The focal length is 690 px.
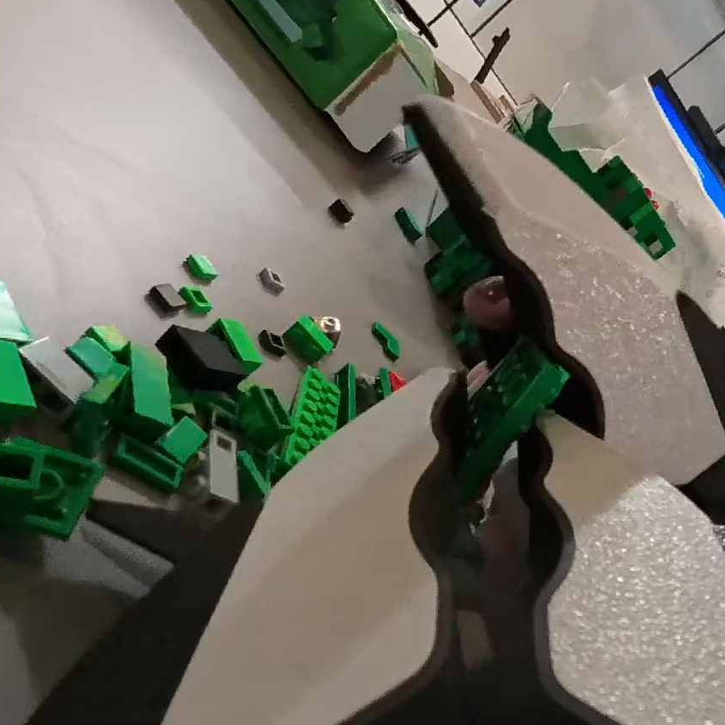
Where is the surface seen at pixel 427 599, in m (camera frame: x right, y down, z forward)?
(0.008, 0.028, 0.078)

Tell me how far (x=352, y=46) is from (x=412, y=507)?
0.46m

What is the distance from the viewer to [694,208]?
2.044ft

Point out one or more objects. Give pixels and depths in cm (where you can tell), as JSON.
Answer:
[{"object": "green model", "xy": [613, 185]}, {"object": "plate", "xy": [516, 379], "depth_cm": 12.2}]

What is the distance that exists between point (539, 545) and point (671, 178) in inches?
24.49

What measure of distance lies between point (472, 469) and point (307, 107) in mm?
435

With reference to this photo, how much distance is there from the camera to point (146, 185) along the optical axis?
262mm

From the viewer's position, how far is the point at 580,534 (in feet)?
0.28

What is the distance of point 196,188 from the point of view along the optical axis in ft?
0.95

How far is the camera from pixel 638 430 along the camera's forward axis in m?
0.13

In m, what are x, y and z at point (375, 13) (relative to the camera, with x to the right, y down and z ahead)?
(0.017, -0.224, 0.486)

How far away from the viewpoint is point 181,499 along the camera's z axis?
17.3 centimetres

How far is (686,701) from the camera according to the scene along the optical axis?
0.199 ft

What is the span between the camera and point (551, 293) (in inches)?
4.46
